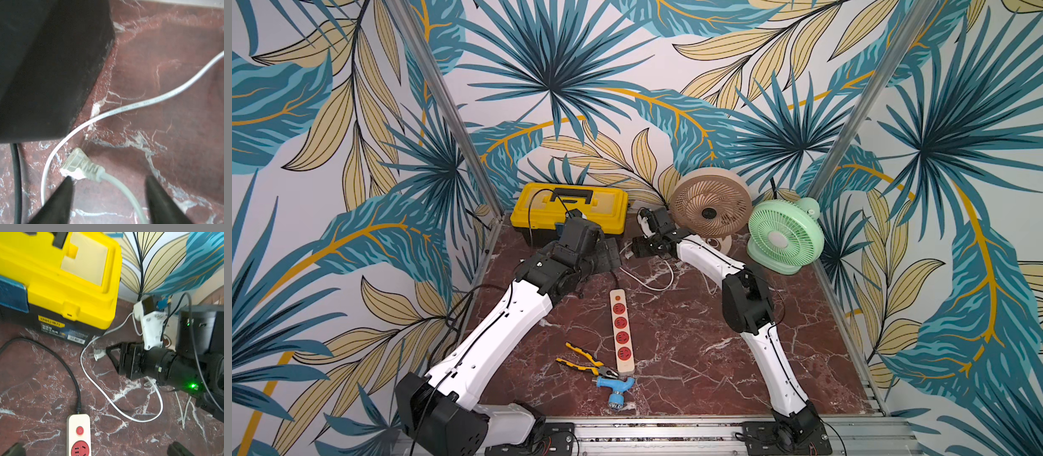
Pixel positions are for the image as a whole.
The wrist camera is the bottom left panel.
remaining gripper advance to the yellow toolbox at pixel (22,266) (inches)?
7.0 inches along the approach axis.
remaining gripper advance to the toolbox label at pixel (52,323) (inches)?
9.9 inches along the approach axis.
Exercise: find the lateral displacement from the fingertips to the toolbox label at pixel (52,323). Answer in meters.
Roughly 0.092 meters left for the toolbox label at pixel (52,323).
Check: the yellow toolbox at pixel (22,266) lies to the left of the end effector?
yes
